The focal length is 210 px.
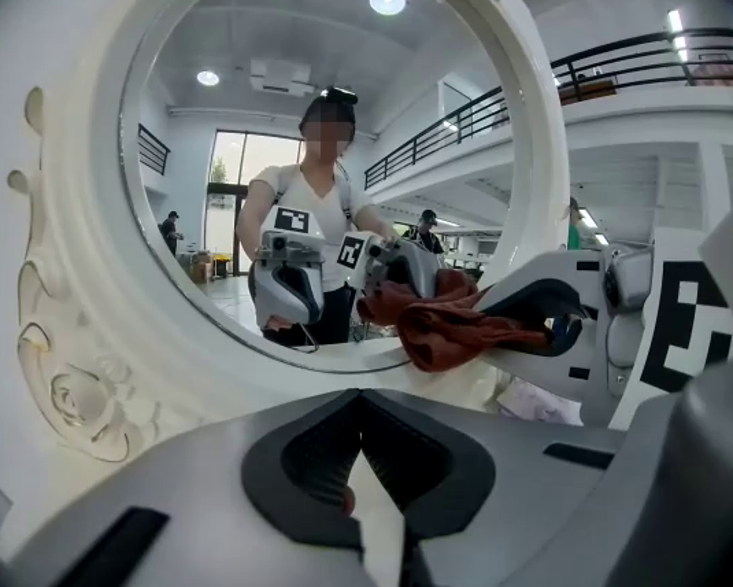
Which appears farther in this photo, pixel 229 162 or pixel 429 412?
pixel 229 162

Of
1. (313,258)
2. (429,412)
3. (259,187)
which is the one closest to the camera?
(429,412)

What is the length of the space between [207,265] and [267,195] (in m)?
5.71

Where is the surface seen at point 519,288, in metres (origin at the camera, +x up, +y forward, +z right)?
(0.003, 0.136, 0.115)

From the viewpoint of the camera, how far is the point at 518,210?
23.8 cm

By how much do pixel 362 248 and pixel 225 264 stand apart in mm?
6449

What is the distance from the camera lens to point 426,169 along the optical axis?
10.985 ft

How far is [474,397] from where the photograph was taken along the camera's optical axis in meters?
0.24

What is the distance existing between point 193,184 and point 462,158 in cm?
646.6

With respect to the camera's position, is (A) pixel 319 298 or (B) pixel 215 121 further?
(B) pixel 215 121

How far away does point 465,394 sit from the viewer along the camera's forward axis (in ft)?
0.74

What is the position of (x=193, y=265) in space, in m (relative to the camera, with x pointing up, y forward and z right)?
(0.722, 4.476, -4.573)

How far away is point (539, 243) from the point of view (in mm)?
220

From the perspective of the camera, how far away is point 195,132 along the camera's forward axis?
368.9cm

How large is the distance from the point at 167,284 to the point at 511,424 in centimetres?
19.3

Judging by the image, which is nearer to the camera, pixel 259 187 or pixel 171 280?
pixel 171 280

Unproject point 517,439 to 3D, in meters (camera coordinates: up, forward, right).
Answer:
(-0.043, 0.046, 0.044)

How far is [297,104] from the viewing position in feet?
13.70

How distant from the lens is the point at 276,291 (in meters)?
0.23

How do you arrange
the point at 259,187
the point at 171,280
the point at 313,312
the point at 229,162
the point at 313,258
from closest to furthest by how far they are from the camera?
the point at 171,280 → the point at 313,312 → the point at 313,258 → the point at 259,187 → the point at 229,162

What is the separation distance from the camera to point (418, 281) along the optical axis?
9.60 inches

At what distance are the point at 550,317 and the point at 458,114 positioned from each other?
14.398 feet

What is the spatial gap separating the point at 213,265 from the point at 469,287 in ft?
21.48
